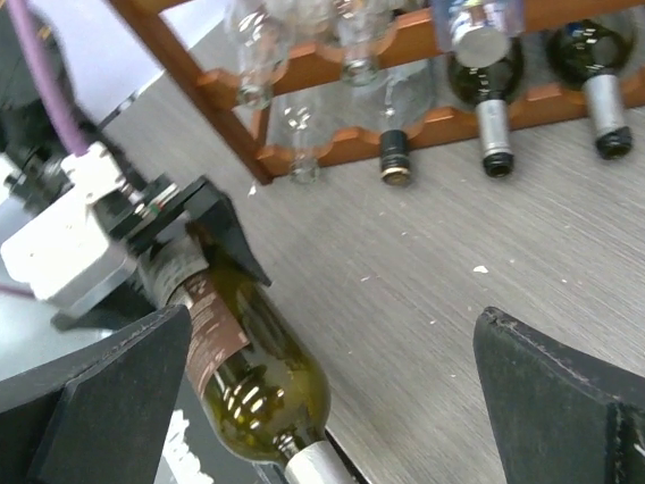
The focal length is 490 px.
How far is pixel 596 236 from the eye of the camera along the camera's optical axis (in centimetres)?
40.0

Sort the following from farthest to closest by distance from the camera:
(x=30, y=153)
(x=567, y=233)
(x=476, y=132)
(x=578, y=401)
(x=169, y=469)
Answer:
(x=476, y=132) > (x=169, y=469) > (x=567, y=233) > (x=30, y=153) > (x=578, y=401)

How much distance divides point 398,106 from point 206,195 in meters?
0.27

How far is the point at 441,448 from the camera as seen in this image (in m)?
0.37

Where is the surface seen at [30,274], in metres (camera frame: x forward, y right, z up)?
(0.223, -0.131, -0.015)

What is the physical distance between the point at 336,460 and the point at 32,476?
0.672 ft

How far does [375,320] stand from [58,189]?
0.27 m

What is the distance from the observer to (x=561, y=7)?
1.181ft

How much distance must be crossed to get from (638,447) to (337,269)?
418 millimetres

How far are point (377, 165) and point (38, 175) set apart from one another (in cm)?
32.7

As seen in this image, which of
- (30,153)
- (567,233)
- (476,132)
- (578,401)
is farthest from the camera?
(476,132)

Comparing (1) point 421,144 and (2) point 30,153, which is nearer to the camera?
(2) point 30,153

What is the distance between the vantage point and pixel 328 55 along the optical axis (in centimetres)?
41.6

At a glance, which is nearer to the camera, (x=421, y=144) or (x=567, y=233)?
(x=567, y=233)

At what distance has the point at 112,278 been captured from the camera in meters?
0.24

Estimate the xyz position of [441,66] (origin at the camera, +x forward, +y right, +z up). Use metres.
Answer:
(0.521, 0.126, 0.186)

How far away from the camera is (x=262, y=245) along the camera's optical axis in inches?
21.00

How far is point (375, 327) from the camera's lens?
43.8 cm

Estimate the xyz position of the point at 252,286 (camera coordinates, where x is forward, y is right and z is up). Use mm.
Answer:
(338, -47, -31)

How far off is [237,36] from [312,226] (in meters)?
0.20

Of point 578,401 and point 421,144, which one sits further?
point 421,144

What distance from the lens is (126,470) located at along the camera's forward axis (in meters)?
0.11

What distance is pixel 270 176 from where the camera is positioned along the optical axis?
0.57m
